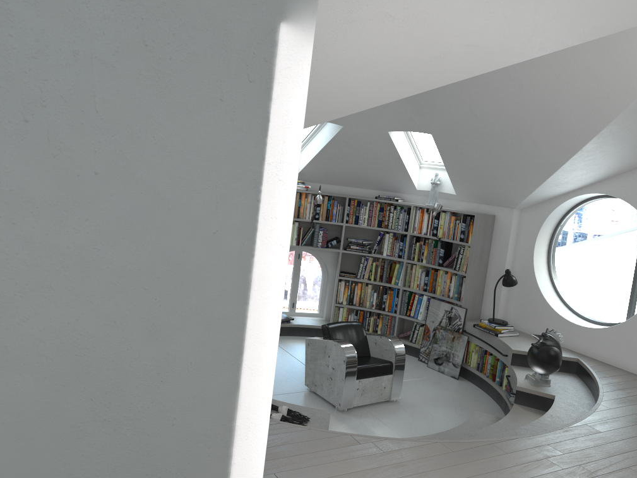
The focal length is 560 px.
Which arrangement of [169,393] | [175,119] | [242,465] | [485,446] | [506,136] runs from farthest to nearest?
[506,136], [485,446], [242,465], [169,393], [175,119]

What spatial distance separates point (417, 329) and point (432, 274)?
0.79m

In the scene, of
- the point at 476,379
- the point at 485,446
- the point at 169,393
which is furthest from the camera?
the point at 476,379

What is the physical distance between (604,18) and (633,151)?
2621 mm

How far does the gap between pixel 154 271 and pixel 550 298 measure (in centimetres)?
569

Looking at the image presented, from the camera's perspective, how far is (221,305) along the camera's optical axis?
228 centimetres

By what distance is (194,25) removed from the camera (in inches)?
80.3

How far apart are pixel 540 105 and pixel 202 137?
3.69 meters

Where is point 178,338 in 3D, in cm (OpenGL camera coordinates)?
(-55, -39, -221)

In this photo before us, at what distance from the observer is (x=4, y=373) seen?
1917 mm

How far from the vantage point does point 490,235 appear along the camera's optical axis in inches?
281

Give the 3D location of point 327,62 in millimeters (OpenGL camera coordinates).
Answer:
(55, 1025, -3230)

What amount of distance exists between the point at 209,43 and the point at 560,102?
11.7 feet

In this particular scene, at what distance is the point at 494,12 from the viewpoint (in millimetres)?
2904

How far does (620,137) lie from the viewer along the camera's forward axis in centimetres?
485

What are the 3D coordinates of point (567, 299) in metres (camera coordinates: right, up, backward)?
(9.80, -2.38, -22.09)

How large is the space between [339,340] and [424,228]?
8.01 feet

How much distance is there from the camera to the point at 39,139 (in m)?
1.85

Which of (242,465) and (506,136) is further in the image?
(506,136)

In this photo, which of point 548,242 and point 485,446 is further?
point 548,242

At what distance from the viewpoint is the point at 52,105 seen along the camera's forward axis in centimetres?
185

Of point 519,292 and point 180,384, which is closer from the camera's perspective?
point 180,384

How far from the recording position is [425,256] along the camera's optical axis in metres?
7.57
